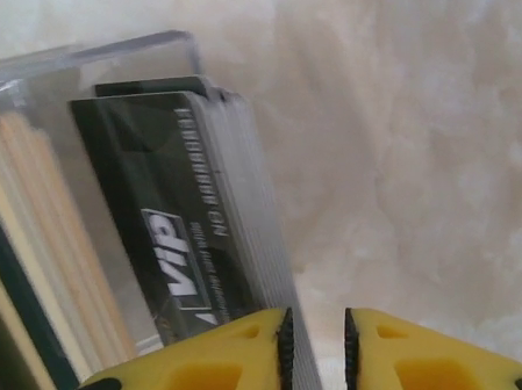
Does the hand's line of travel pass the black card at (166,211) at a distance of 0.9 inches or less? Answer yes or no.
No.

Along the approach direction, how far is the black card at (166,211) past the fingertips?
0.7 inches.

